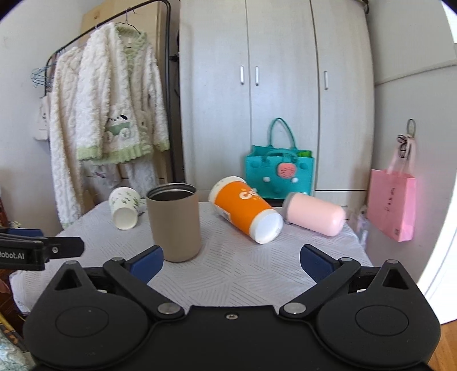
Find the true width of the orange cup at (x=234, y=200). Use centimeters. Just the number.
6.8

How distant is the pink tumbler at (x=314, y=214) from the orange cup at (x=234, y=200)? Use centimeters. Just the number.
14.9

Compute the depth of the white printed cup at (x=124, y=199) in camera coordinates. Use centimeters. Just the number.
39.7

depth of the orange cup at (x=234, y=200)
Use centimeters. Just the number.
37.7

